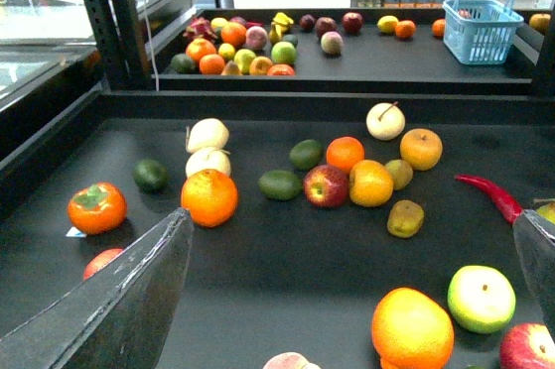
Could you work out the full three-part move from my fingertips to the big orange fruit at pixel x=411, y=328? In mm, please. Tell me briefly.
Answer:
Move the gripper 99 mm to the right, 349 mm down and 205 mm forward.
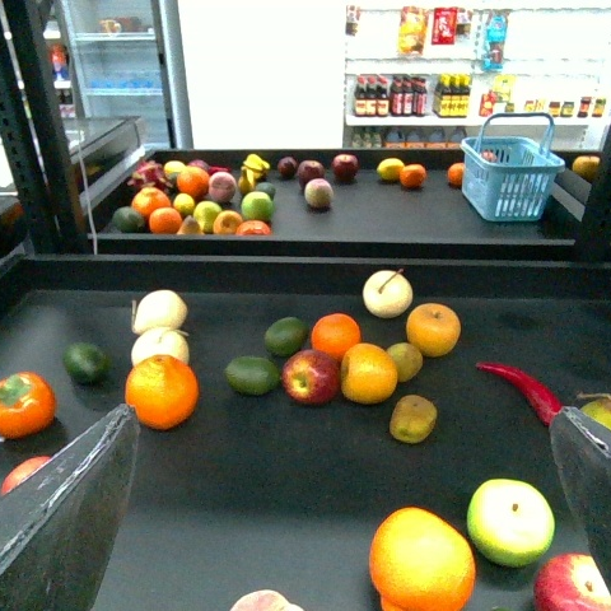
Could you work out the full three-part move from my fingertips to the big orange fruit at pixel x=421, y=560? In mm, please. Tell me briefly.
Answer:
Move the gripper 101 mm to the right, 350 mm down and 204 mm forward.
